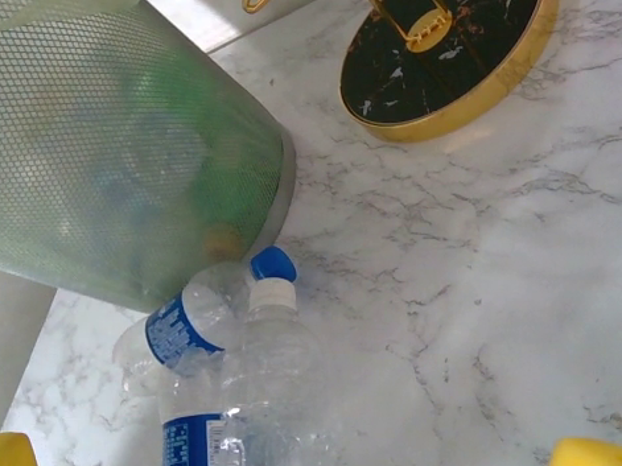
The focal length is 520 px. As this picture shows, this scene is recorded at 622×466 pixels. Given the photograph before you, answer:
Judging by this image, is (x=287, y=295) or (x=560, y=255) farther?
(x=287, y=295)

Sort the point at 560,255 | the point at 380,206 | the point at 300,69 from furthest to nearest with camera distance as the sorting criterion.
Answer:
1. the point at 300,69
2. the point at 380,206
3. the point at 560,255

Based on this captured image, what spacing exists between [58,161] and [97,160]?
2.2cm

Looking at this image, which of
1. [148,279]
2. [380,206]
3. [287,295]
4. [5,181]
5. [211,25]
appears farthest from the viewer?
[211,25]

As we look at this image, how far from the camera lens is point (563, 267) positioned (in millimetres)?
259

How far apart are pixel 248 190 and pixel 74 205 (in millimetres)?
126

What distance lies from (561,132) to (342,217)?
0.149m

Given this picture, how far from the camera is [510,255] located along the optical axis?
28.0 centimetres

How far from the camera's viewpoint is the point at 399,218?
1.119ft

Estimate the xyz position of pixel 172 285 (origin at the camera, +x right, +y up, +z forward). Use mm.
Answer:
(-108, -41, 398)

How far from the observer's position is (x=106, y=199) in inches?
12.71

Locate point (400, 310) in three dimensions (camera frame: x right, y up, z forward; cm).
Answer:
(5.3, -4.6, 30.9)

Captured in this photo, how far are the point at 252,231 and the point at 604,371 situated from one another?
0.824 feet

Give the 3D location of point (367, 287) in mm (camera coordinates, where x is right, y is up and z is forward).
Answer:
(36, -35, 333)

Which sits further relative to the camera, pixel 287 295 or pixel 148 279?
pixel 148 279

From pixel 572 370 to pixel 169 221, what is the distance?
0.256 meters

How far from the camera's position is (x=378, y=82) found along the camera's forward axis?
382 mm

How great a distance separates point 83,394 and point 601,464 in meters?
0.531

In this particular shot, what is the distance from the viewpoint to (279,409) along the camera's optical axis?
0.952 ft

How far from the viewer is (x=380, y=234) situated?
345 mm

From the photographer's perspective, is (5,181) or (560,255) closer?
(560,255)

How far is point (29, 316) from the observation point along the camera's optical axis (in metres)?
0.710

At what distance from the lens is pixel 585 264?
0.827 feet
